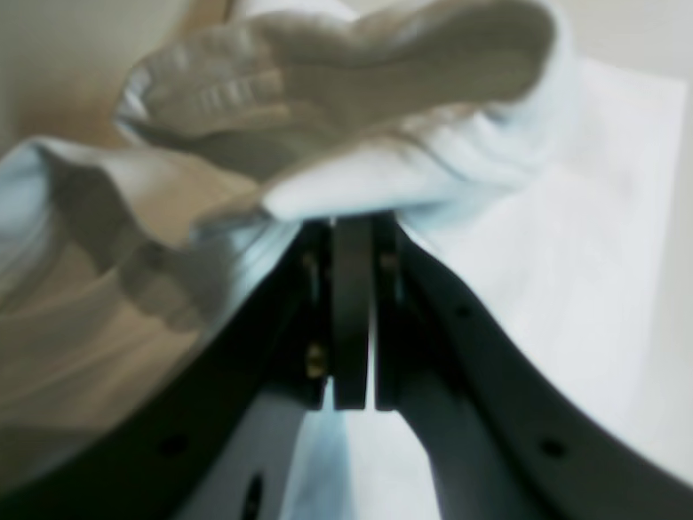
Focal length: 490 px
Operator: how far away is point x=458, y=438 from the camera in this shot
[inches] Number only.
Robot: 2.8
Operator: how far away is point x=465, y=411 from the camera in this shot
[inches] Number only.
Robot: 2.6
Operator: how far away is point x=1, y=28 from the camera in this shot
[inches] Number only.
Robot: 8.0
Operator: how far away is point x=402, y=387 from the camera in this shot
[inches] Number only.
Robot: 3.7
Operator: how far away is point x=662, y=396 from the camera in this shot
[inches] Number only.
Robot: 8.9
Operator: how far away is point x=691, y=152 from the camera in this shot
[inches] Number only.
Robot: 10.0
